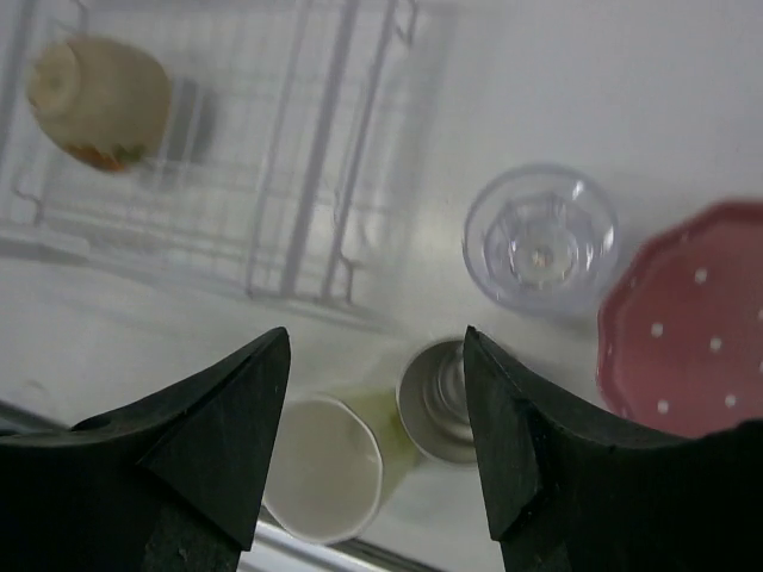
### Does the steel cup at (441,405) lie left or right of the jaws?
right

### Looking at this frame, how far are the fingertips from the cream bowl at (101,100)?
approximately 14.0 inches

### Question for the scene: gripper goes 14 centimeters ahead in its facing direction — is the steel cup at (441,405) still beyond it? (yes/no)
no

